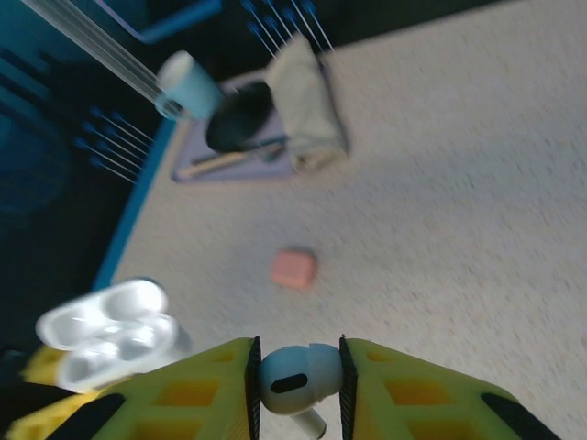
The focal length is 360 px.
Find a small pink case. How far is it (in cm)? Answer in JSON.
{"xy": [293, 269], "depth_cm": 43.8}
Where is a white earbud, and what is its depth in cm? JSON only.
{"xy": [293, 374], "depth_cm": 8.1}
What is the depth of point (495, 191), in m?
0.367
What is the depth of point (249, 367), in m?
0.074
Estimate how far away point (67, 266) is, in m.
0.686
